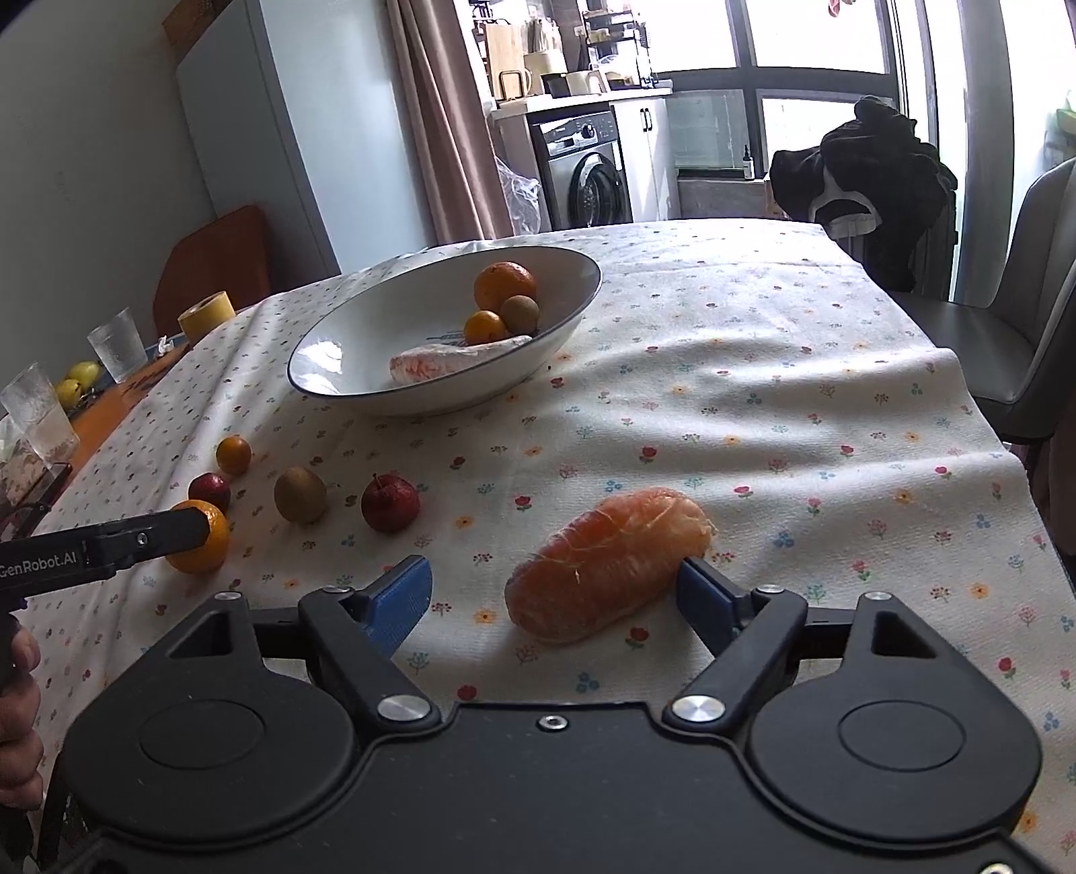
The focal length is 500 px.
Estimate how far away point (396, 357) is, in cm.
28.5
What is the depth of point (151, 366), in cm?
58.0
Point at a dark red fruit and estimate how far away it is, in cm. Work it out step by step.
Pixel: (390, 505)
Opposite edges: (366, 488), (413, 521)
Apparent size = sqrt((413 - 366)^2 + (521 - 488)^2) = 57 px
Physical size ≈ 2.5 cm
Distance = focal length * physical size / apparent size = 500 * 2.5 / 57 = 21.9 cm
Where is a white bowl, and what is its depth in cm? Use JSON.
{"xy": [341, 359], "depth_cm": 32.8}
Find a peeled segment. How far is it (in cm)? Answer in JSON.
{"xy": [618, 557], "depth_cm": 13.7}
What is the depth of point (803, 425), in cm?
21.0
